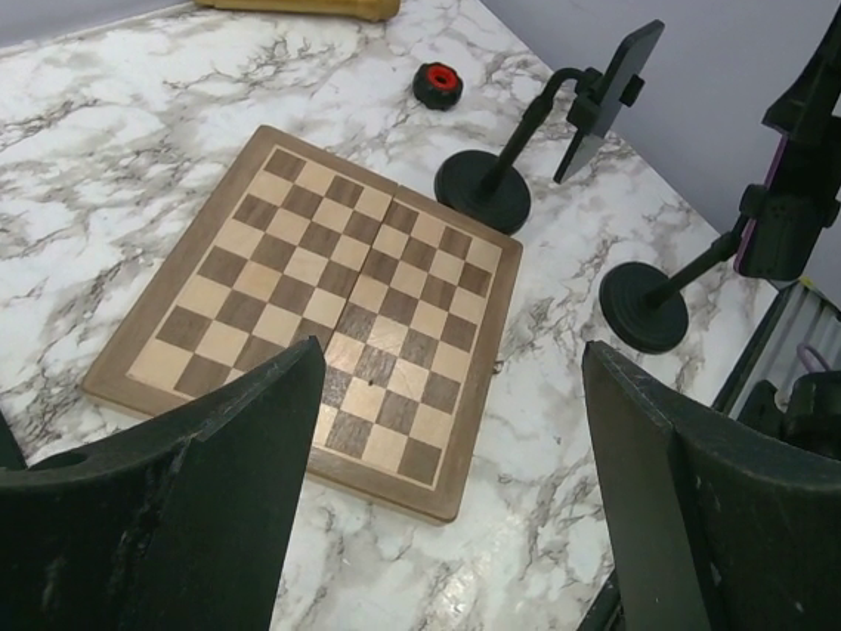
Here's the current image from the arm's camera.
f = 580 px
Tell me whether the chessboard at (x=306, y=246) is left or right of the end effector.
From the hand's current position, the chessboard at (x=306, y=246) is to the left.
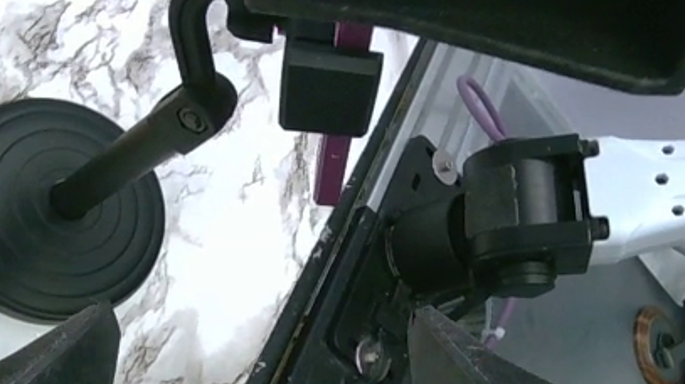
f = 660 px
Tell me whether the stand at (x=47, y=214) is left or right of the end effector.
From the hand's current position, the stand at (x=47, y=214) is to the left.
